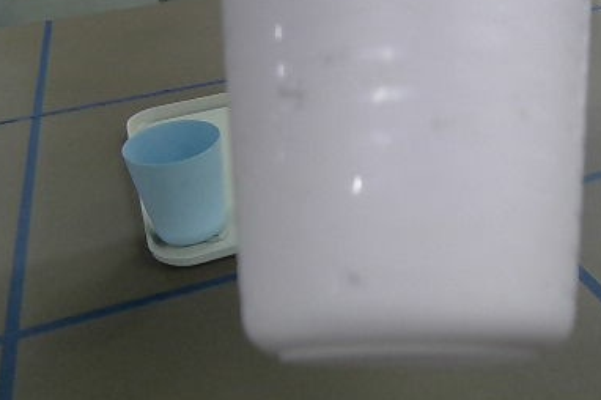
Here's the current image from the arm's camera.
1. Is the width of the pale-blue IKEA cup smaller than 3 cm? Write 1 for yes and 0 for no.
0
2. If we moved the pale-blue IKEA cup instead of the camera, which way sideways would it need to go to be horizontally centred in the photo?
right
